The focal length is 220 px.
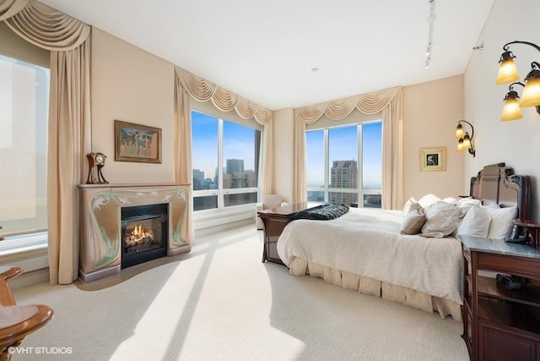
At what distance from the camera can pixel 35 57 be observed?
257 centimetres

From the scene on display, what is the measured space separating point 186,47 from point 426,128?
454 cm

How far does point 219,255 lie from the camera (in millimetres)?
3441

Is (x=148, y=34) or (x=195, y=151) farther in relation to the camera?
(x=195, y=151)

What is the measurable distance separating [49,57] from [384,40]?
4.28m

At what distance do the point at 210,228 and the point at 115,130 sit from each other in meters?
2.55

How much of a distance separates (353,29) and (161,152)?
3.30 meters

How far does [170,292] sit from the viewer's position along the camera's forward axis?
92.6 inches

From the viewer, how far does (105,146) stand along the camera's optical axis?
9.77 ft

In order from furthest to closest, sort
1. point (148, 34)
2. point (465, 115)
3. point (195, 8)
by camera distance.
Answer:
point (465, 115) > point (148, 34) > point (195, 8)

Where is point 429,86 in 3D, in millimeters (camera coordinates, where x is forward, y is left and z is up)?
(4273, -3097, 1814)

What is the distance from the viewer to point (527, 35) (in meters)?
1.70

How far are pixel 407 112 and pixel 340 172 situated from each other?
1872 mm

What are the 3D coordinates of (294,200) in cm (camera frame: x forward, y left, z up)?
(593, -65, -54)

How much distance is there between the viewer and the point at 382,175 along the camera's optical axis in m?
4.71

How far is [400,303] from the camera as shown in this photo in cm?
216

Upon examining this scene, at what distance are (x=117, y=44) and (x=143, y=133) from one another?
1217 millimetres

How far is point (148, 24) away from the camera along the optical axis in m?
2.78

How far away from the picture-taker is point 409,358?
150 centimetres

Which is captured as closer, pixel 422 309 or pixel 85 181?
pixel 422 309

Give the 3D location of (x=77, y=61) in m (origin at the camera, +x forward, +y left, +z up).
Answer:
(2.69, 2.35, 1.45)

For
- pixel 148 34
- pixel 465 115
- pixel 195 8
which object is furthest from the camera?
pixel 465 115

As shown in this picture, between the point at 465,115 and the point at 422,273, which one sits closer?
the point at 422,273
